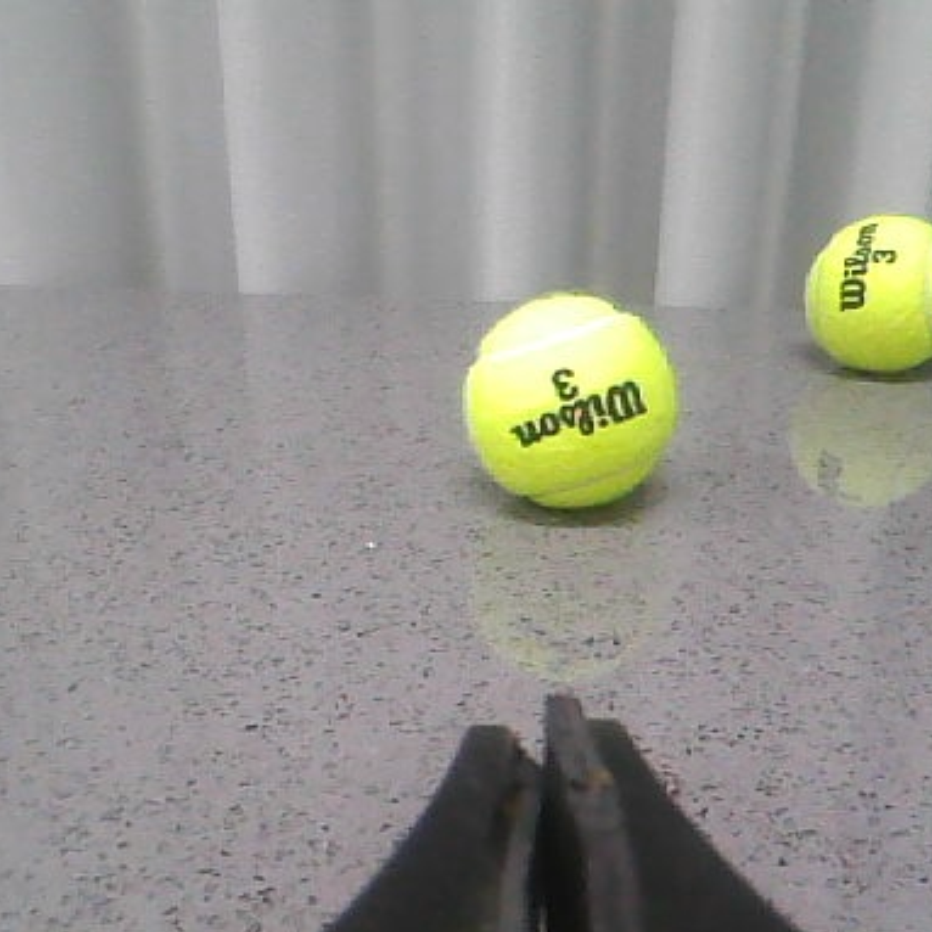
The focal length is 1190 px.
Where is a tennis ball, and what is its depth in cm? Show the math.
Pixel: (570, 383)
Opposite edges: (475, 361), (668, 443)
Apparent size = √((668 − 475)² + (443 − 361)²) = 210 px
Physical size ≈ 6.6 cm
Depth = focal length × physical size ÷ apparent size = 1190 × 6.6 ÷ 210 = 37.4 cm
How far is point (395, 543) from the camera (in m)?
0.37
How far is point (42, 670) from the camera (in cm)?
29.9
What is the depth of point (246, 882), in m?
0.23
